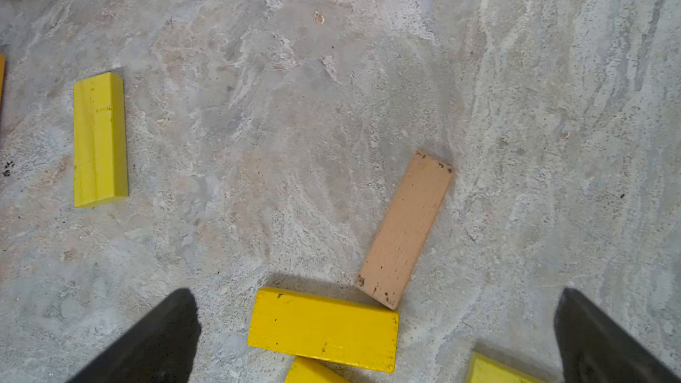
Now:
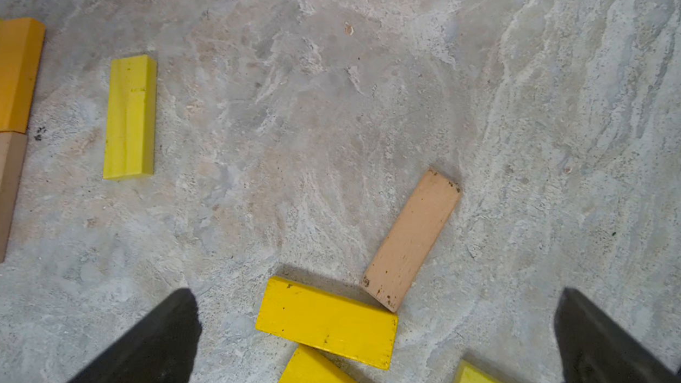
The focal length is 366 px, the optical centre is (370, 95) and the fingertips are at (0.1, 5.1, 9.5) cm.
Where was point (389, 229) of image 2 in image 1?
[380, 222]
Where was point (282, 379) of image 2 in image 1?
out of view
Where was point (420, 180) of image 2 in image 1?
[409, 165]
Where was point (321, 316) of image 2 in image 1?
[317, 323]
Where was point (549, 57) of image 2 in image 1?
[532, 19]
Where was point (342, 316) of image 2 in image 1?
[339, 321]
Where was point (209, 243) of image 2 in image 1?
[193, 261]
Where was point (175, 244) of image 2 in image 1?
[158, 266]
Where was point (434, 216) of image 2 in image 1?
[427, 201]
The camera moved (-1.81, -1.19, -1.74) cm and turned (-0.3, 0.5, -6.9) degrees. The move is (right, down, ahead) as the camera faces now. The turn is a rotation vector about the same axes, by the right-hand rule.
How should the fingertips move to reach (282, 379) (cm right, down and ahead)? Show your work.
Match in image 1: out of view, so can't triangulate
Depth by eye ~ 23.6 cm
Right of the camera ~ -5.7 cm
Down from the camera ~ 17.0 cm
Offset = (right, down, depth) - fingertips = (-5.7, 17.0, 23.6) - (0.1, 5.1, 9.5) = (-5.8, 11.9, 14.1) cm
Would closing now pinch that exact spot? no
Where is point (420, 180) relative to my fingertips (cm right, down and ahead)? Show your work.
Match in image 1: (409, 165)
Lens distortion: small
Without the rotation = (409, 165) rotated by (0.3, -0.5, 6.9) degrees = (397, 167)
Parallax in x = 397 - 420 = -23 px
Pixels from centre = 397 - 370 = 27 px
Depth = (focal length * move right - pixels from centre * move ahead) / parallax = (366 * (-1.81) - 27 * (-1.74)) / (-23) = (-662.46 - (-46.98)) / (-23) = -615.48 / (-23) = 26.8 cm
Right of the camera ~ 3.7 cm
Down from the camera ~ 5.7 cm
Offset = (right, down, depth) - fingertips = (3.7, 5.7, 26.8) - (0.1, 5.1, 9.5) = (3.6, 0.6, 17.3) cm
Would closing now pinch that exact spot? no
